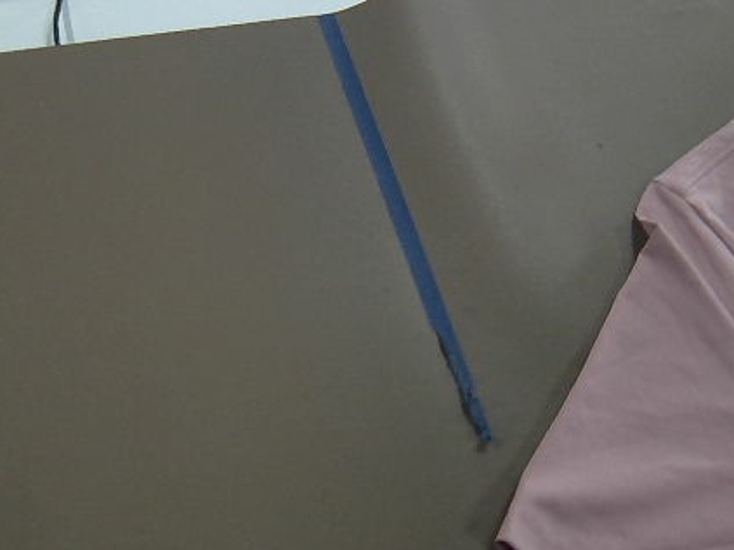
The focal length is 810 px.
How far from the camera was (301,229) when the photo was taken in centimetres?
38.4

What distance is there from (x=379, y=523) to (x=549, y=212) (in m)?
0.182

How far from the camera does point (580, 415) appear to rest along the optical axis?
360mm

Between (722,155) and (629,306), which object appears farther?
(722,155)

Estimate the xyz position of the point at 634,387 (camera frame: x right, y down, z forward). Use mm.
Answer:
(121, 51, 371)

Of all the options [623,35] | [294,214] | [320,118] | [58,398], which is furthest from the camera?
[623,35]

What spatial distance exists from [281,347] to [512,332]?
10.7 cm

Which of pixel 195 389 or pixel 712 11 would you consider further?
pixel 712 11

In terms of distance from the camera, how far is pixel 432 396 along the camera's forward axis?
1.160 ft

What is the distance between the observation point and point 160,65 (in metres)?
0.420

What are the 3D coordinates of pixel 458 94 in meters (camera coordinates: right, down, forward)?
(0.049, -0.097, 0.442)

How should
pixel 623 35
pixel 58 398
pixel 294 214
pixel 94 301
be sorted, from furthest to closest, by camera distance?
1. pixel 623 35
2. pixel 294 214
3. pixel 94 301
4. pixel 58 398

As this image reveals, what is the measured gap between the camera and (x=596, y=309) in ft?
1.279

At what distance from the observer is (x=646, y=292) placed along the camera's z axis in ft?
1.303

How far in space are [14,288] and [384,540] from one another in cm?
19.1

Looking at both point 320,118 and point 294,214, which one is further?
point 320,118

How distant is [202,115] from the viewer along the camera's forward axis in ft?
1.337

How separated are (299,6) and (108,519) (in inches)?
16.54

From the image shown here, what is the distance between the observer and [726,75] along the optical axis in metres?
0.483

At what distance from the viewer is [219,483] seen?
1.047ft

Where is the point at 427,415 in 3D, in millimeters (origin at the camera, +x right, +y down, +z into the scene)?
(26, 61, 349)

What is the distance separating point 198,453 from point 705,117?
0.334 m
